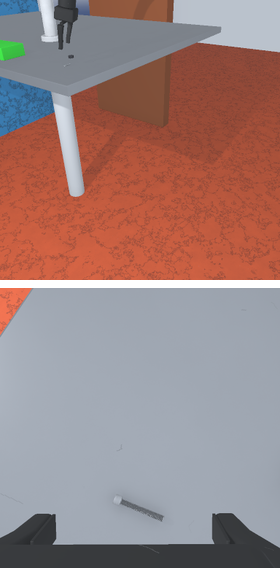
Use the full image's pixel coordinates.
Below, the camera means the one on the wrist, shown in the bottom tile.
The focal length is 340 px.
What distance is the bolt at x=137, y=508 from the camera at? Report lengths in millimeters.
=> 197 millimeters
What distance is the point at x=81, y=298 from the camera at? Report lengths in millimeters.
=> 219 millimeters
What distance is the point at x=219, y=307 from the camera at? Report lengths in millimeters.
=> 219 millimeters
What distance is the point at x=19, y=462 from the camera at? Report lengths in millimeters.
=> 205 millimeters
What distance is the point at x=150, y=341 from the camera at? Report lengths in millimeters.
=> 216 millimeters
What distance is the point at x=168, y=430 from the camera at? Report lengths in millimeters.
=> 208 millimeters
